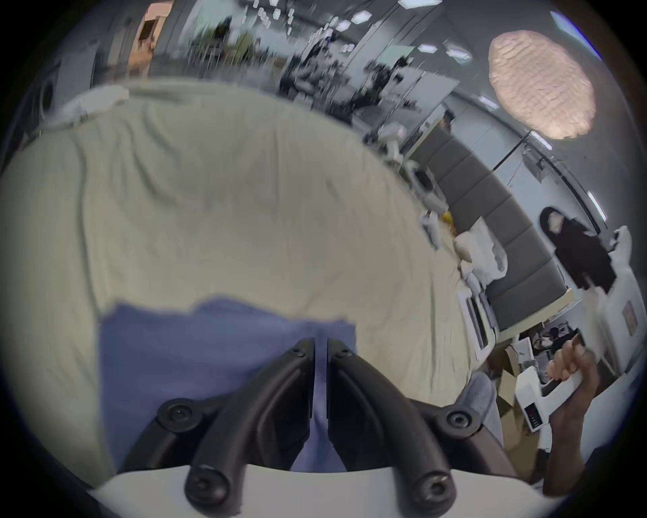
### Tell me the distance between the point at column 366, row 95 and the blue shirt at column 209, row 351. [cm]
approx 291.0 cm

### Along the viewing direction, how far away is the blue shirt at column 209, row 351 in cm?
12.8 cm or so.

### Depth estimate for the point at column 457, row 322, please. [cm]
I'd say 36.1 cm.

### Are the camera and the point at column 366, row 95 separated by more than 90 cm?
yes

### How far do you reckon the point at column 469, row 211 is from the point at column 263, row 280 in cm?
About 95.2 cm apart.

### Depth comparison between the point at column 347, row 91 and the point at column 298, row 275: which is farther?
The point at column 347, row 91 is the more distant one.

